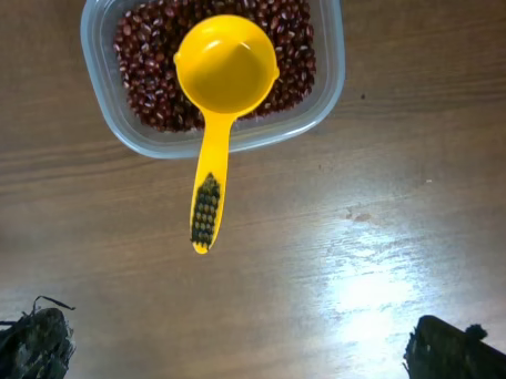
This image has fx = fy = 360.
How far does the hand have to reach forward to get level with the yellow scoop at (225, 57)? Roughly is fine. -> 18 centimeters.
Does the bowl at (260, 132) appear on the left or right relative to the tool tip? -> From what I can see, right.
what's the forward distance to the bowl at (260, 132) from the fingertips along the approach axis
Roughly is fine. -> Approx. 18 centimeters.
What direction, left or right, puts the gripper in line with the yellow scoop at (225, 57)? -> Easy: left.
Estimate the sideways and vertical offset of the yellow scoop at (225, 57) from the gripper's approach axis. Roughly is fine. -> Move 1 centimeter to the left and 6 centimeters up.
